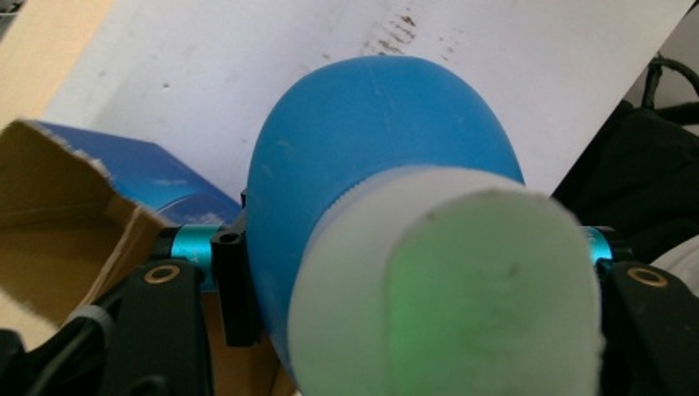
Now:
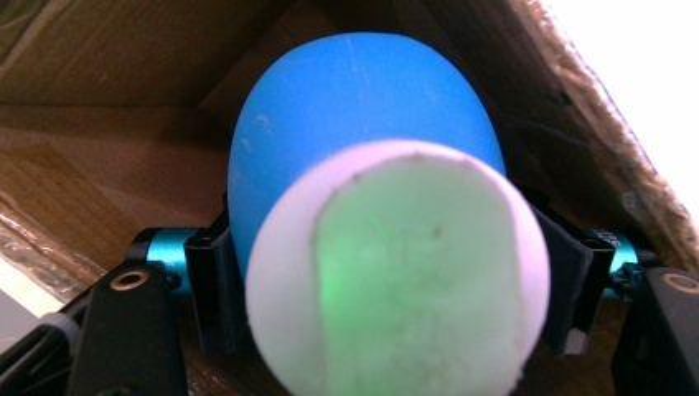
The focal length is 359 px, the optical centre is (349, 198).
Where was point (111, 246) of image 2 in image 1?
on the gripper
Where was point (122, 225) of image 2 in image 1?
on the gripper
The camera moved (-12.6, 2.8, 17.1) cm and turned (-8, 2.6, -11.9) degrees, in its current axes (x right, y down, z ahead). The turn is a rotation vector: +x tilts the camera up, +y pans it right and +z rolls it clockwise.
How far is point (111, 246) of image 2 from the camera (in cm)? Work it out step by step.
Same point in image 1: it moves with the camera, so can't triangulate
Estimated depth ≈ 7.7 cm
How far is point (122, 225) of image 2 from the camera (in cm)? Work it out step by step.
Same point in image 1: it moves with the camera, so can't triangulate
Estimated depth ≈ 8.7 cm
